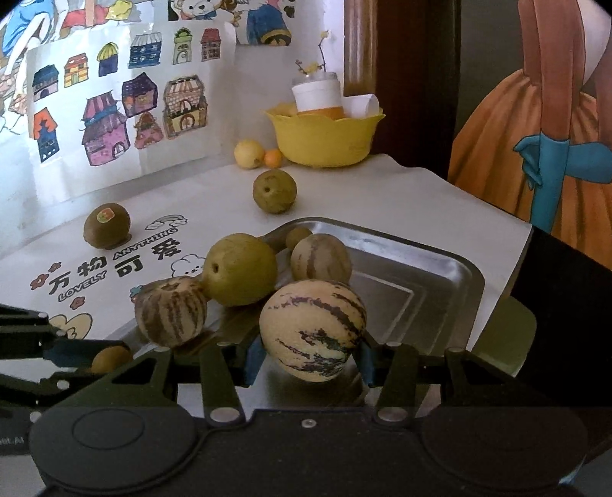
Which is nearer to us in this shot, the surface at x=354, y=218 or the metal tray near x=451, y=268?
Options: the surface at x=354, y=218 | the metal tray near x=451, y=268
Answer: the metal tray near x=451, y=268
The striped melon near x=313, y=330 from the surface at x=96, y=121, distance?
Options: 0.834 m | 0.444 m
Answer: 0.444 m
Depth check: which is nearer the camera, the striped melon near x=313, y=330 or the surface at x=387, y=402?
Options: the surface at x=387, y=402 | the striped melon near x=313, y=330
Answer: the surface at x=387, y=402
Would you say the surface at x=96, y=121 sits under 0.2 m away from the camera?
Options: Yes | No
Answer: No
